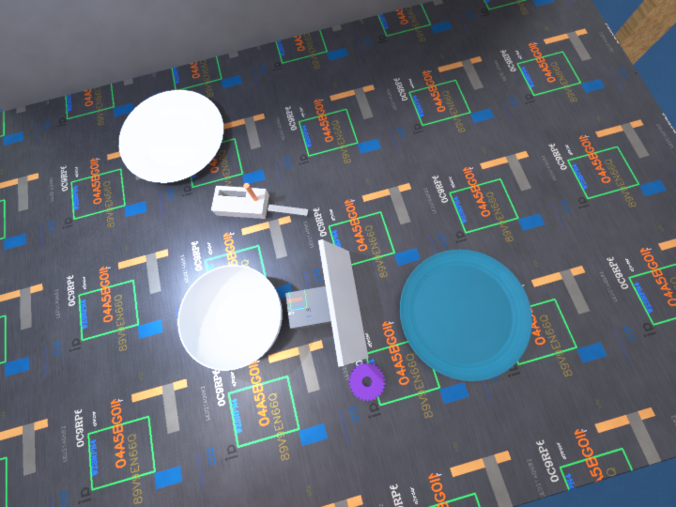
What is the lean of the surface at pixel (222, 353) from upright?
45 deg.
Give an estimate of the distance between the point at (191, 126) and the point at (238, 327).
34.4 cm.
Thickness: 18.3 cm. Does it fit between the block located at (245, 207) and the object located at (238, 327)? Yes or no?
No.
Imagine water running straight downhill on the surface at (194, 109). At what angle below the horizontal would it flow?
25 deg.
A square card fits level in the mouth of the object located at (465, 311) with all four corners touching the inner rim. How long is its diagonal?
17.2 cm.
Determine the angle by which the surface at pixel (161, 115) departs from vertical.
65 deg.
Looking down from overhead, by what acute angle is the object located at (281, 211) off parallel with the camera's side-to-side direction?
9 deg.
